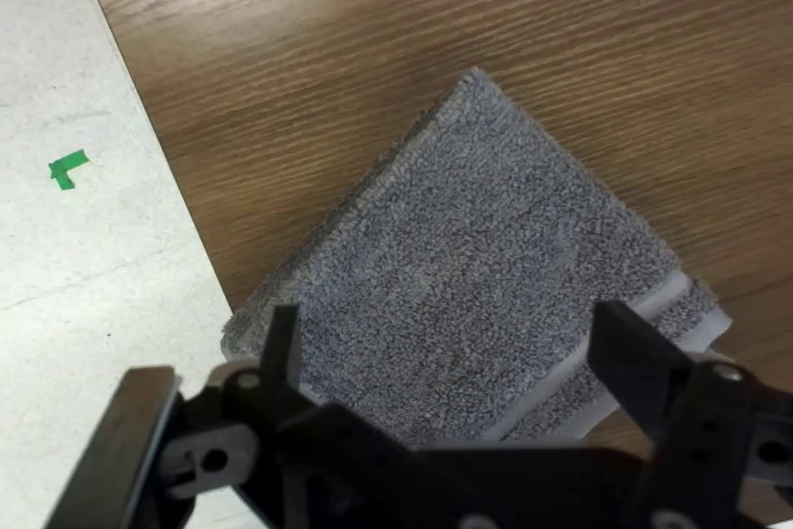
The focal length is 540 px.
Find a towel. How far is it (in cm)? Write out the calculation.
Position in the image: (453, 270)
Edges: (343, 200), (547, 395)
Apparent span = sqrt((547 - 343)^2 + (395 - 200)^2) = 282 px
Physical span ≈ 13.0 cm
Depth = focal length * physical span / apparent span = 540 * 13.0 / 282 = 24.9 cm
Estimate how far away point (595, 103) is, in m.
0.240
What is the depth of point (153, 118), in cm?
24.1
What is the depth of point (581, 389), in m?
0.247
